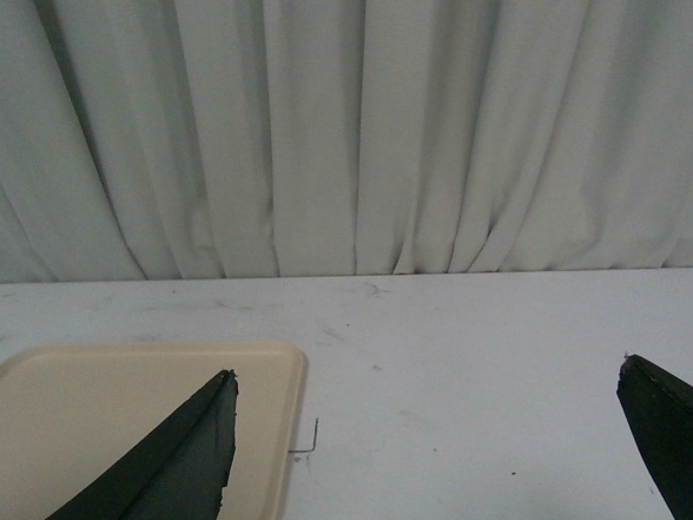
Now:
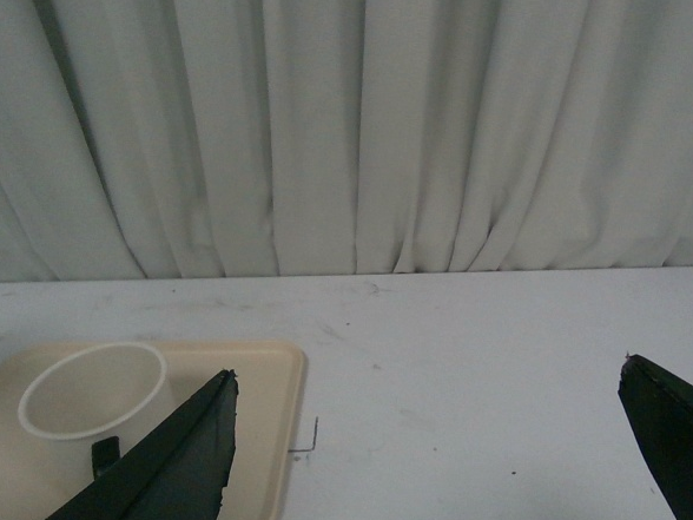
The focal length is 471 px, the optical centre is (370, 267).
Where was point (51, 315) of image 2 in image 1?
[51, 316]
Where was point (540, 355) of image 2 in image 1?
[539, 356]
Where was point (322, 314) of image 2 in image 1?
[322, 315]
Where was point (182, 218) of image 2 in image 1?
[182, 219]
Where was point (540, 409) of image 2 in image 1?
[539, 410]
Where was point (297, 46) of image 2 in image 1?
[298, 48]
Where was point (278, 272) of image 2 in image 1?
[278, 274]
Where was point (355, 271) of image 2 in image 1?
[355, 272]
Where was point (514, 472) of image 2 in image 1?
[514, 473]
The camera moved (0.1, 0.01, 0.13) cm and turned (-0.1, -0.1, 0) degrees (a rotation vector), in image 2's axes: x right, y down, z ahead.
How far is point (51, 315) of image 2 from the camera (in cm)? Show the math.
Match in image 1: (51, 316)
Lens distortion: small
Without the rotation = (51, 316) rotated by (0.1, 0.1, 0) degrees = (52, 315)
Parallax in x = 52 - 51 = 1 px, too small to triangulate
Depth ≈ 55.7 cm
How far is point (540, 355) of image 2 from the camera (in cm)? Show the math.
Match in image 1: (539, 356)
Lens distortion: small
Without the rotation = (539, 356) rotated by (0.1, 0.1, 0) degrees = (540, 355)
Parallax in x = 540 - 540 = 0 px, too small to triangulate
Depth ≈ 48.9 cm
